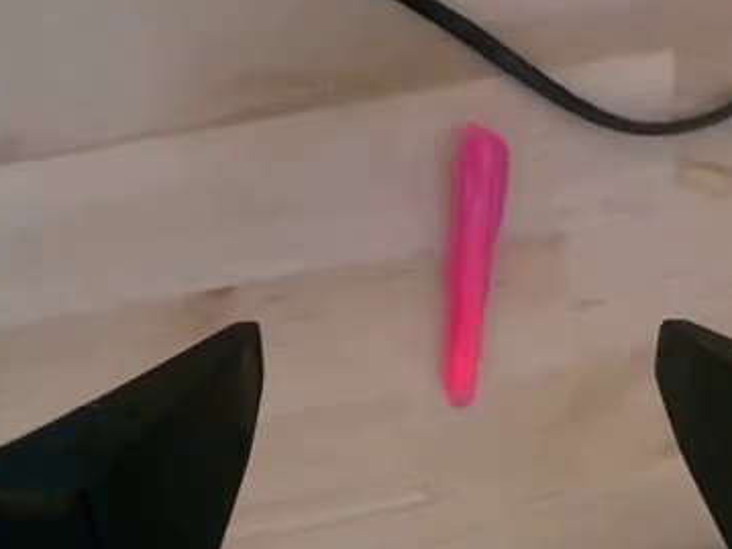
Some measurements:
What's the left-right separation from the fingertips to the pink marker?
It's 0.4 inches to the right.

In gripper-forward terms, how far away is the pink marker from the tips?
Looks like 3.1 inches.

